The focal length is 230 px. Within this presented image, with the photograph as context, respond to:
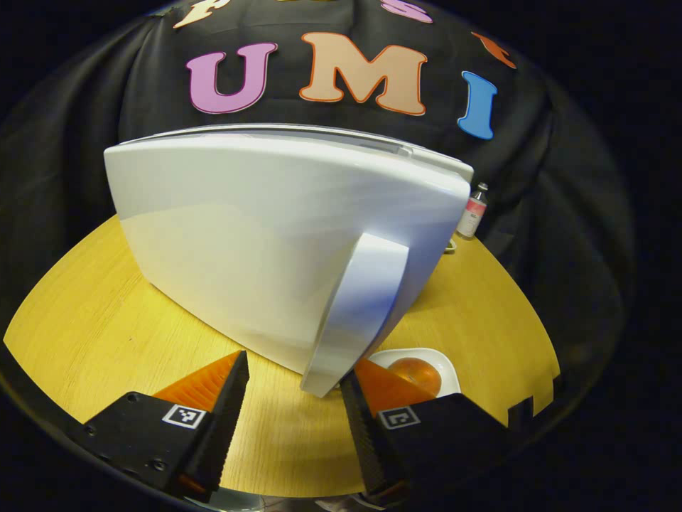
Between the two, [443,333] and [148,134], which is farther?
[148,134]

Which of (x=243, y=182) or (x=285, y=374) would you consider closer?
(x=243, y=182)

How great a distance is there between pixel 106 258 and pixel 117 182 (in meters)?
0.300

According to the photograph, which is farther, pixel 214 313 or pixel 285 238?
pixel 214 313

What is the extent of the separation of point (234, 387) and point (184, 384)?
26 millimetres

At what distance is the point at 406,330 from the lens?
29.7cm

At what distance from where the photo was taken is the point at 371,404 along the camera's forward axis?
3.18 inches

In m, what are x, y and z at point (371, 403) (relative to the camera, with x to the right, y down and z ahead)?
(0.018, 0.074, 0.082)

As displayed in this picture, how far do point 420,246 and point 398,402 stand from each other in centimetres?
7.8

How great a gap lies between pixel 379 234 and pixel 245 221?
0.209ft

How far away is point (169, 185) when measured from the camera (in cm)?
10.4

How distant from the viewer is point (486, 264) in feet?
1.544

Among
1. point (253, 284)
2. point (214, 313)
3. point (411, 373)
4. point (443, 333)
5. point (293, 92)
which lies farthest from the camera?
point (293, 92)

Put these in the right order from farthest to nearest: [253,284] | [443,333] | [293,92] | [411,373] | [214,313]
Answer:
[293,92] → [443,333] → [411,373] → [214,313] → [253,284]

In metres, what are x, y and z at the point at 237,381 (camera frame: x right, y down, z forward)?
(-0.052, 0.077, 0.095)

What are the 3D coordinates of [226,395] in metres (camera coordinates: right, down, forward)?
(-0.048, 0.073, 0.075)

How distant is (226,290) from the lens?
151 mm

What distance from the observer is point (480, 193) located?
490 millimetres

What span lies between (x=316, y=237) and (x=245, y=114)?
64.7 cm

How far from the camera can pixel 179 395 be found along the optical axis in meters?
0.065

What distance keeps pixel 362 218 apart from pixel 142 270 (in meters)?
0.320

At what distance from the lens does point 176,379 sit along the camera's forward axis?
0.162m

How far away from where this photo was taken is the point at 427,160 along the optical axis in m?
0.167
